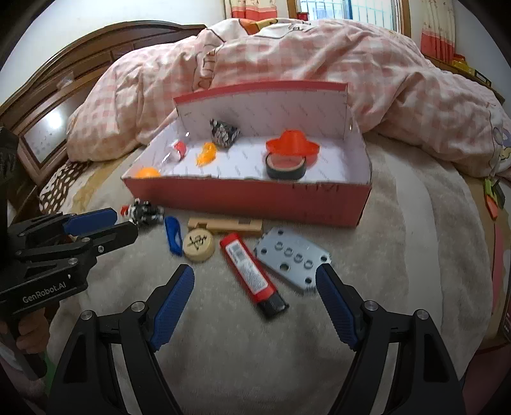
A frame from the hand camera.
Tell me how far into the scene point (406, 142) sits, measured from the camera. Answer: 240 millimetres
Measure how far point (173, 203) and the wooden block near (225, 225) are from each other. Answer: 76 millimetres
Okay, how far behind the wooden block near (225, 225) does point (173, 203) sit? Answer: 32 millimetres
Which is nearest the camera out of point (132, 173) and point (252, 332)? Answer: point (252, 332)
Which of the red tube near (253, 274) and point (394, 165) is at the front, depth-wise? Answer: the red tube near (253, 274)
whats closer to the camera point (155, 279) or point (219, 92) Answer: point (155, 279)
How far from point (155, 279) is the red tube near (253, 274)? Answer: 97 millimetres
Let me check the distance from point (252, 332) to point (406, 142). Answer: 349 millimetres
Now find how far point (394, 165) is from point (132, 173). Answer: 359 millimetres
